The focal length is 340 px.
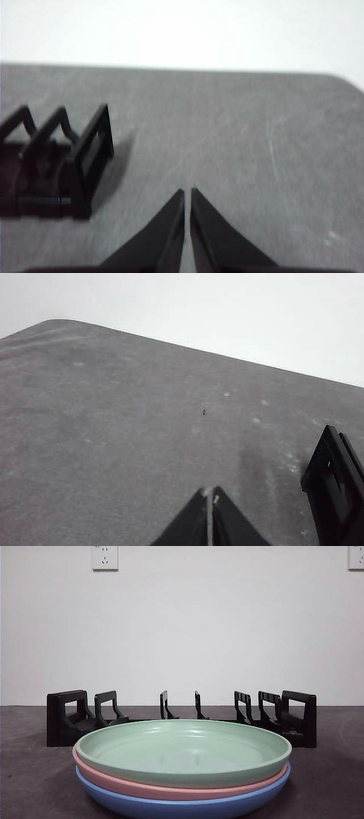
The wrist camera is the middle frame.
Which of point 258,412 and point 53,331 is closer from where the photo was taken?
point 258,412

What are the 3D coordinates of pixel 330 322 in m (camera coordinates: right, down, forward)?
(0.292, -0.171, 0.653)

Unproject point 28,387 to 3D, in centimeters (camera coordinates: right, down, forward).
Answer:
(-20.0, -2.9, 46.7)

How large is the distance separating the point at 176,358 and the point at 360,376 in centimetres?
38.6

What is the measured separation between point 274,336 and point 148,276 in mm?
275

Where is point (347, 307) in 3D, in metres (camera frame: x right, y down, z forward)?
(0.316, -0.195, 0.635)

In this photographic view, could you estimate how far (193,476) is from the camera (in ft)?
1.167

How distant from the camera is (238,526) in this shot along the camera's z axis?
0.090 m

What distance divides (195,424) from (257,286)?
0.348m

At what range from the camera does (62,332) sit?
2.224 feet

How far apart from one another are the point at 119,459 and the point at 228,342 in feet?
1.407

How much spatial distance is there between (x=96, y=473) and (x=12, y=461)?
77mm

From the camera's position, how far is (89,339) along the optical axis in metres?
0.674

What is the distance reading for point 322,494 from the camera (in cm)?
32.1

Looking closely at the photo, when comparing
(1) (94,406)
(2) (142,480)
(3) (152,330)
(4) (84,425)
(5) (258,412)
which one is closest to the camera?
(2) (142,480)

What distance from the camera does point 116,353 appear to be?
2.077 feet

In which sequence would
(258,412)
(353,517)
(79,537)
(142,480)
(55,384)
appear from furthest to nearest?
(258,412)
(55,384)
(142,480)
(79,537)
(353,517)

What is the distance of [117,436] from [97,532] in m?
0.140

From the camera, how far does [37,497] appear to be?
0.299 m

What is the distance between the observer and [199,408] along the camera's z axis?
0.494 m

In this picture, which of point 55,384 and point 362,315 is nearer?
point 55,384

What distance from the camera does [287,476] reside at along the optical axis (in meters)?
0.381

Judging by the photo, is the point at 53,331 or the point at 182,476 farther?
the point at 53,331
